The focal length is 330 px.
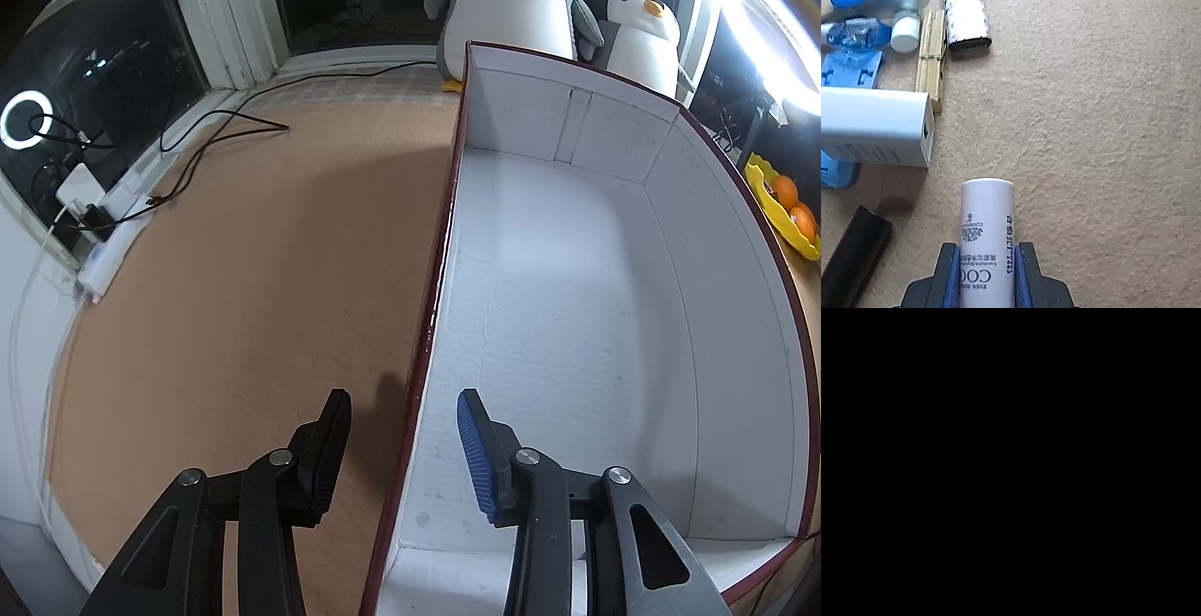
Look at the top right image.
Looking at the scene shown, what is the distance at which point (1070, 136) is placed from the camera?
5.96 inches

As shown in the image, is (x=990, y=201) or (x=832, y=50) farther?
(x=832, y=50)

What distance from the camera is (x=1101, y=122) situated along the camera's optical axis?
0.154 meters

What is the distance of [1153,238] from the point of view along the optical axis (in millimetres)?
132

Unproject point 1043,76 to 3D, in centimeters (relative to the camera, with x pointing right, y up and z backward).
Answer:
(1.7, 3.9, -16.4)

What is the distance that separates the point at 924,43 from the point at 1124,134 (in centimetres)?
10.8

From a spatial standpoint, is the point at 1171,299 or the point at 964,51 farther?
the point at 964,51

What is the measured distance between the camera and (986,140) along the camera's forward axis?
151 millimetres

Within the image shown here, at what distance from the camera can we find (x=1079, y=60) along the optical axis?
0.551 ft

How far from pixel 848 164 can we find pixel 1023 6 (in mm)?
132

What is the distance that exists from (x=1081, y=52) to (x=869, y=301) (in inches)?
6.29

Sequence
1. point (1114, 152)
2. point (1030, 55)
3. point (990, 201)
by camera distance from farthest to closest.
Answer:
point (1030, 55)
point (1114, 152)
point (990, 201)

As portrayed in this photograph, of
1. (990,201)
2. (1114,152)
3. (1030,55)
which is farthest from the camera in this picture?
(1030,55)

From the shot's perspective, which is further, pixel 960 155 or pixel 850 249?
pixel 960 155

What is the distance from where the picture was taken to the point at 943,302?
0.082 meters

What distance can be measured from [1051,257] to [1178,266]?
57 mm

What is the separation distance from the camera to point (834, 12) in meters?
0.192

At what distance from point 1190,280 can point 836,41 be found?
0.719 ft

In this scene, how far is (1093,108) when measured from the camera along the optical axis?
0.515 ft

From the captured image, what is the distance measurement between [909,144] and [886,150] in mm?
12

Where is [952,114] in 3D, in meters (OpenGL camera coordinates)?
(-0.028, 0.019, -0.157)

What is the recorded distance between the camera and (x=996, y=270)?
106 millimetres

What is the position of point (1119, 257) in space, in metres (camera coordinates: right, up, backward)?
(0.046, -0.043, -0.130)
